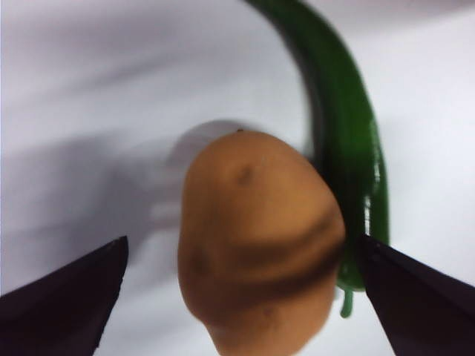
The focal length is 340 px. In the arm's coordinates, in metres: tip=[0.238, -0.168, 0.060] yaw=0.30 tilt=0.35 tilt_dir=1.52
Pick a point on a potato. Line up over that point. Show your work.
Potato: pixel (260, 245)
Where the gripper would land: (243, 246)
Error right in the picture: about 0.004 m
Error up in the picture: about 0.005 m
Picture right, in the arm's axes = (cos(yaw), sin(yaw)) = (cos(0.30), sin(0.30)) = (0.955, 0.296)
Picture up, in the arm's axes = (-sin(yaw), cos(yaw)) = (-0.296, 0.955)
Move = error right * picture right + error up * picture up = 0.004 * (0.955, 0.296) + 0.005 * (-0.296, 0.955) = (0.002, 0.006) m
New position = tip + move = (0.238, -0.168) + (0.002, 0.006) = (0.240, -0.162) m
Distance to move = sqrt(0.002^2 + 0.006^2) = 0.006 m
Lined up before the move (within 0.02 m)? 0.006 < 0.02, so yes
